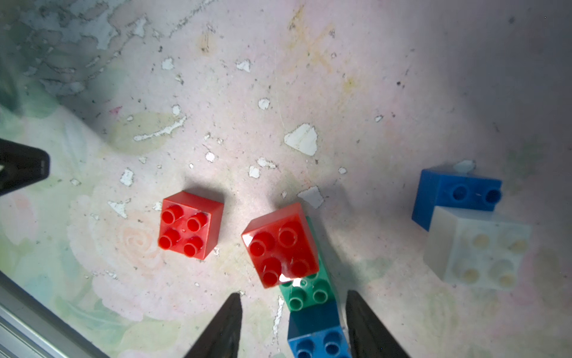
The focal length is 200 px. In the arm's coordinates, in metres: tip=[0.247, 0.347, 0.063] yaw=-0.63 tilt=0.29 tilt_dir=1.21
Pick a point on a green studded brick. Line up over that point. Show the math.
Green studded brick: at (310, 291)
Going straight down, the gripper lands at: (291, 280)
Gap right in the picture ≈ 0.011 m
Gap up in the picture ≈ -0.019 m
Picture right, in the arm's axes = (cos(yaw), sin(yaw)) = (cos(-0.63), sin(-0.63)) = (0.808, -0.589)
Picture up, in the arm's axes = (-sin(yaw), cos(yaw)) = (0.589, 0.808)
Move = gap right × picture right + gap up × picture up = 0.011 × (0.808, -0.589) + (-0.019) × (0.589, 0.808) = (-0.002, -0.022) m
Target = tip + move = (0.247, 0.347) + (-0.002, -0.022) = (0.245, 0.325) m
Length of the move = √((-0.002)² + (-0.022)²) = 0.022 m
Already lined up (within 0.02 m)? 0.022 ≥ 0.02, so no
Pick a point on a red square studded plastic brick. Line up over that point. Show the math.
Red square studded plastic brick: at (191, 215)
Going straight down, the gripper lands at: (291, 280)
Gap right in the picture ≈ -0.064 m
Gap up in the picture ≈ 0.025 m
Picture right, in the arm's axes = (cos(yaw), sin(yaw)) = (cos(-0.63), sin(-0.63)) = (0.808, -0.589)
Picture up, in the arm's axes = (-sin(yaw), cos(yaw)) = (0.589, 0.808)
Move = gap right × picture right + gap up × picture up = -0.064 × (0.808, -0.589) + 0.025 × (0.589, 0.808) = (-0.037, 0.058) m
Target = tip + move = (0.247, 0.347) + (-0.037, 0.058) = (0.210, 0.405) m
Length of the move = √((-0.037)² + 0.058²) = 0.069 m
Already lined up (within 0.02 m)? 0.069 ≥ 0.02, so no
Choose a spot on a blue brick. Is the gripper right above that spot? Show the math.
Blue brick: at (451, 189)
Going straight down, the gripper lands at: (291, 280)
Gap right in the picture ≈ 0.083 m
Gap up in the picture ≈ 0.046 m
Picture right, in the arm's axes = (cos(yaw), sin(yaw)) = (cos(-0.63), sin(-0.63)) = (0.808, -0.589)
Picture up, in the arm's axes = (-sin(yaw), cos(yaw)) = (0.589, 0.808)
Move = gap right × picture right + gap up × picture up = 0.083 × (0.808, -0.589) + 0.046 × (0.589, 0.808) = (0.094, -0.012) m
Target = tip + move = (0.247, 0.347) + (0.094, -0.012) = (0.341, 0.335) m
Length of the move = √(0.094² + (-0.012)²) = 0.095 m
Lined up (within 0.02 m)? 0.095 ≥ 0.02, so no
